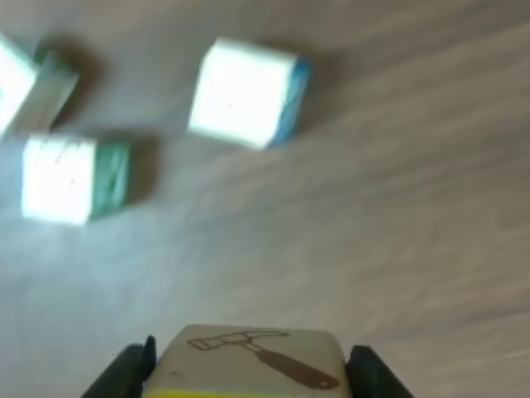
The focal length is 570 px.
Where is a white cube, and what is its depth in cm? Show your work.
Pixel: (252, 76)
Endpoints: (237, 142), (260, 48)
Apparent size = √((260 − 237)² + (142 − 48)²) = 97 px
Real size ≈ 3.4 cm
Distance = focal length × real size / apparent size = 570 × 3.4 / 97 = 20.0 cm
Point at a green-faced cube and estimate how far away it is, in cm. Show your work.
Pixel: (76, 166)
Endpoints: (24, 178), (130, 182)
Apparent size = √((130 − 24)² + (182 − 178)²) = 106 px
Real size ≈ 4.2 cm
Distance = focal length × real size / apparent size = 570 × 4.2 / 106 = 22.6 cm
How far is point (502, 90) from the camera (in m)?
0.205
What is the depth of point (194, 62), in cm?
23.7
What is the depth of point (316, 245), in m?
0.227
